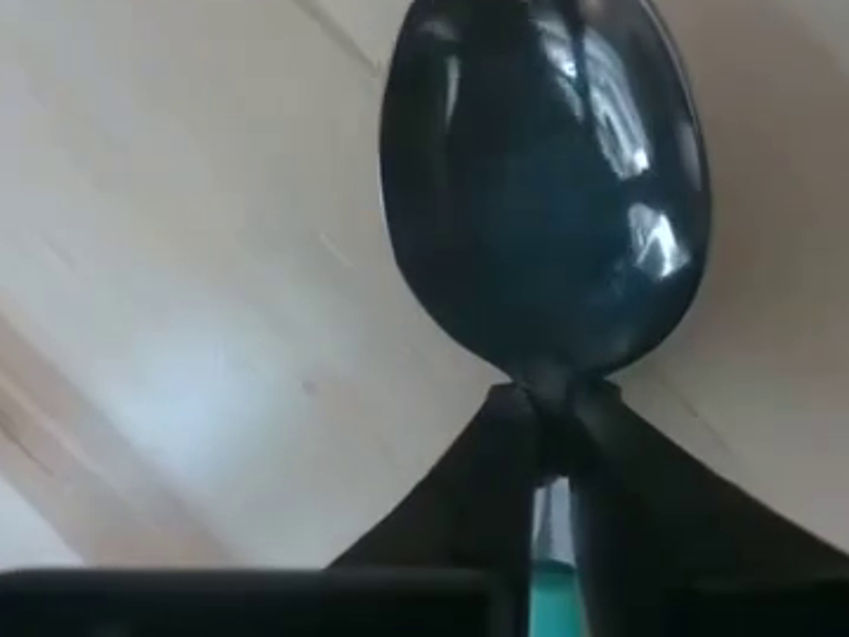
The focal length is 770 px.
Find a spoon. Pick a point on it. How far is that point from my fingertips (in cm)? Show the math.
Where the fingertips would meet: pixel (550, 411), depth ≈ 10.9 cm
Spoon: pixel (548, 204), depth ≈ 9.5 cm
Forward = object depth - fingertip depth = 9.5 - 10.9 = -1.4 cm
Right of the fingertips ≈ -0.2 cm
Down from the fingertips ≈ -2.8 cm
Distance = sqrt(forward^2 + right^2 + down^2) = sqrt((-1.4)^2 + (-0.2)^2 + (-2.8)^2) = 3.1 cm
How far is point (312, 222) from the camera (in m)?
0.12
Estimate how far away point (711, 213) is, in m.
0.10
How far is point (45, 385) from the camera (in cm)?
15.3
